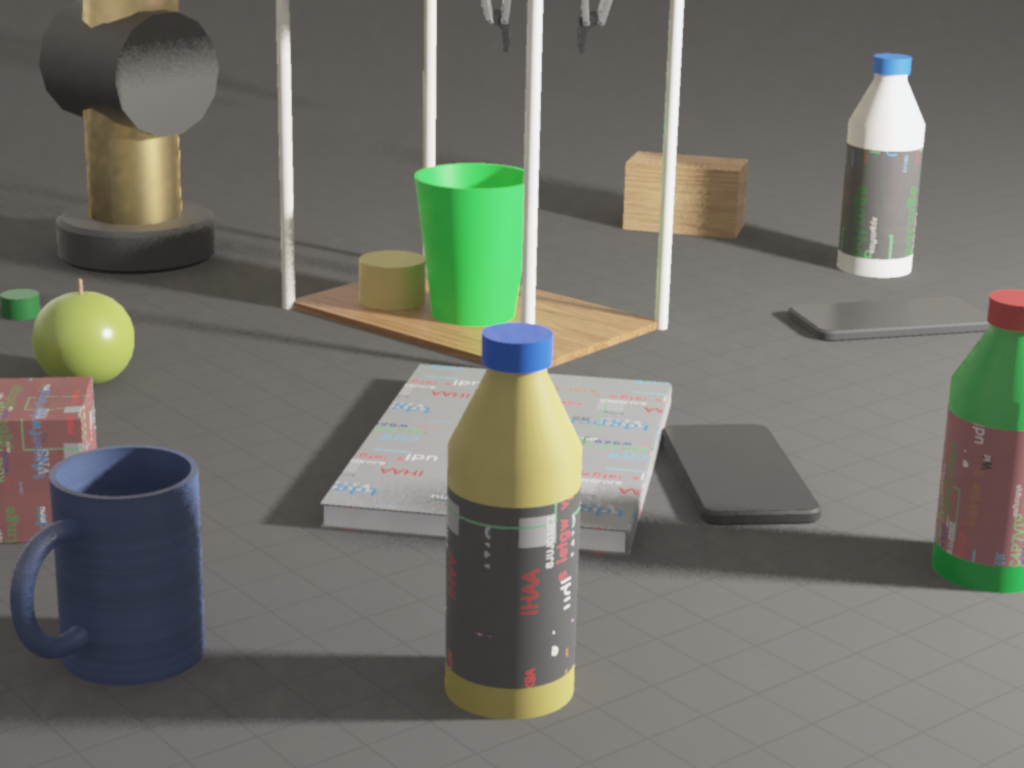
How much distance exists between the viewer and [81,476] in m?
0.829

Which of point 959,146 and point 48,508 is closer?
point 48,508

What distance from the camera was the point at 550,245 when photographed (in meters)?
1.565

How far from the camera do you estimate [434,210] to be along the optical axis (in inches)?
50.70

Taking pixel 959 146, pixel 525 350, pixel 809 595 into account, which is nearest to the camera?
pixel 525 350

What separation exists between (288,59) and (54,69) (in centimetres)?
24.6

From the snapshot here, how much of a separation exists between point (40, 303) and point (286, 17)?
11.43 inches

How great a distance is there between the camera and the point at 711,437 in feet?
3.609

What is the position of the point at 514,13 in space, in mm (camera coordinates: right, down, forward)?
(4, -621, 3023)

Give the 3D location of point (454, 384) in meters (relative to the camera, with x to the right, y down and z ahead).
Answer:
(-0.037, 0.000, 1.164)

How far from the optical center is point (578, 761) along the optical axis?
0.754m

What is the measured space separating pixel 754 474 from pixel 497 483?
32.7 cm

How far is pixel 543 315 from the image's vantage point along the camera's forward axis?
4.417 ft

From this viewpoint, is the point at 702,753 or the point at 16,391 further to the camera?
the point at 16,391

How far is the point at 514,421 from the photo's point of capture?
75.1 cm

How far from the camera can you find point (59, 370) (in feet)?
3.822

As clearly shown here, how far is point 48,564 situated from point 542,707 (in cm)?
29.1
